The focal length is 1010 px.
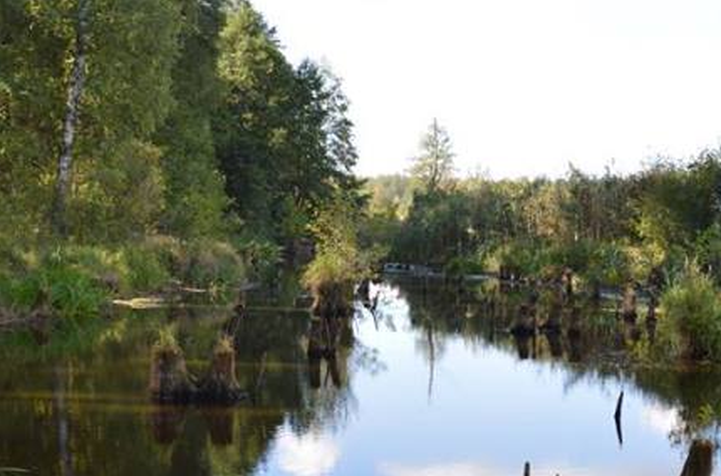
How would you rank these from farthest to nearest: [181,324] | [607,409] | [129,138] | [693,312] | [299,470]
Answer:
1. [129,138]
2. [181,324]
3. [693,312]
4. [607,409]
5. [299,470]

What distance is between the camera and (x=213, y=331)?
70.0 ft

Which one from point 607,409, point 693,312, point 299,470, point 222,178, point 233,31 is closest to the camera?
point 299,470

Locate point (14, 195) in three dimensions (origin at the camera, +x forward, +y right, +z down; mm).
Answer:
(27935, -9545, -1189)

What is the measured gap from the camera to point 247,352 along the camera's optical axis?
63.0 feet

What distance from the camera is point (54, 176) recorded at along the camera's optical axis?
28375 mm

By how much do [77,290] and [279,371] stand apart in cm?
723

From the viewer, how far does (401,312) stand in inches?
1159

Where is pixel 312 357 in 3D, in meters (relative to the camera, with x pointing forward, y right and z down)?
(19.11, -0.90, 2.25)

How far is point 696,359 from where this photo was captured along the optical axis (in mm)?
18388

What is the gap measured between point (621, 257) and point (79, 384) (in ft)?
75.7

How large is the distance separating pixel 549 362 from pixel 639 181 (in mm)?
17139

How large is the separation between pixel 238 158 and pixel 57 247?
2453 cm

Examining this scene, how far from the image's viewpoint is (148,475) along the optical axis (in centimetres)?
1031

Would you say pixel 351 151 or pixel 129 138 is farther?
pixel 351 151

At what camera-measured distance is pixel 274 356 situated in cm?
1902

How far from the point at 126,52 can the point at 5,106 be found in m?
3.42

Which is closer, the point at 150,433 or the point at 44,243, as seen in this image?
the point at 150,433

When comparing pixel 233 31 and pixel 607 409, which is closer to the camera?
pixel 607 409

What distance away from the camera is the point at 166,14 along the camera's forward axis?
86.3 feet

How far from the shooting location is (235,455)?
11484 mm

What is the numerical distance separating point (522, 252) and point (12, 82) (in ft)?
71.1

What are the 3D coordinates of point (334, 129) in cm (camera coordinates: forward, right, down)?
(5736, -148, -618)
